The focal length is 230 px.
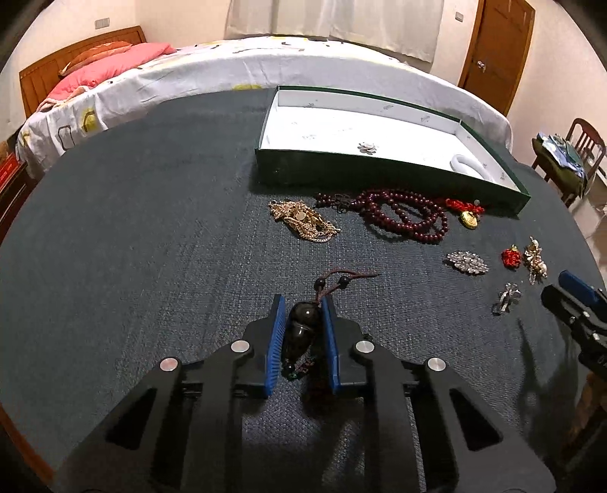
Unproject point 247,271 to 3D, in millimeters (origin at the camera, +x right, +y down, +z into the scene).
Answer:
(-35, 16, 141)

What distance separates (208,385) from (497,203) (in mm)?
302

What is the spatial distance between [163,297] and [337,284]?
10.9 cm

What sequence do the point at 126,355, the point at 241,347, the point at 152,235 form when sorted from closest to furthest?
the point at 241,347 → the point at 126,355 → the point at 152,235

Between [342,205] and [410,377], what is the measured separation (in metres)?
0.139

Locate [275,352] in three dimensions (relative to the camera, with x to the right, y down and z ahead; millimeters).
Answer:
(-11, 40, 80)

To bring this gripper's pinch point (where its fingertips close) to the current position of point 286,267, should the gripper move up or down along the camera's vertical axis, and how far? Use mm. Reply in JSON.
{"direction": "up", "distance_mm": 21}

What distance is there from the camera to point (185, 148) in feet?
0.732

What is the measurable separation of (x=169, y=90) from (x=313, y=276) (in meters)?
0.623

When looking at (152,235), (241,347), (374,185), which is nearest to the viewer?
(241,347)

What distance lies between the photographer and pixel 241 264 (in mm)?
143

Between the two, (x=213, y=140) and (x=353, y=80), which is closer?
(x=213, y=140)

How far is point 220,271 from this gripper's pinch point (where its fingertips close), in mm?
55

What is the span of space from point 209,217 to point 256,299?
76mm

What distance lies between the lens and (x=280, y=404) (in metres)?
0.096

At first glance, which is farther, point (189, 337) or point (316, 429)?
point (189, 337)

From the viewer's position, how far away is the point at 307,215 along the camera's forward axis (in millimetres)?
170

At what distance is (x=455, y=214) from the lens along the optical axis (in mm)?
193

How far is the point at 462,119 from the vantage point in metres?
0.482

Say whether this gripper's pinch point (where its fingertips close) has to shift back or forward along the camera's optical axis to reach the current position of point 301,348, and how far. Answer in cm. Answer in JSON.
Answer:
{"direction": "back", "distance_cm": 2.2}

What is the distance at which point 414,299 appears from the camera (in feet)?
0.448

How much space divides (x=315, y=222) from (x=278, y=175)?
0.166 feet

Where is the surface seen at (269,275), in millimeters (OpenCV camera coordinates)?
(-21, 18, 140)

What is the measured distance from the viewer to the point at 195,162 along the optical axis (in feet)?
0.681

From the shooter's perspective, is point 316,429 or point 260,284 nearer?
point 316,429

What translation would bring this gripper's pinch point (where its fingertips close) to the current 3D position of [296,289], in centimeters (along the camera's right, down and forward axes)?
(-0.4, -0.9, 0.6)

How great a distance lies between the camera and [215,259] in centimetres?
14.4
